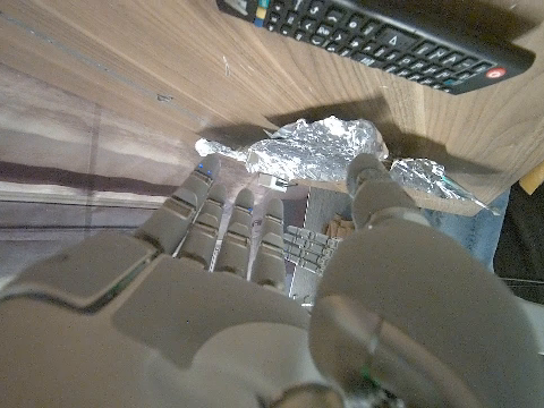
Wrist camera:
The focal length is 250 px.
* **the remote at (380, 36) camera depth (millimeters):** 140
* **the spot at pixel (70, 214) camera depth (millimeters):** 527
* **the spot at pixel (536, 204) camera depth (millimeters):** 1658
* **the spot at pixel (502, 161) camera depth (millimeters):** 333
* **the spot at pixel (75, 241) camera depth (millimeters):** 538
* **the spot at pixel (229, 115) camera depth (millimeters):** 402
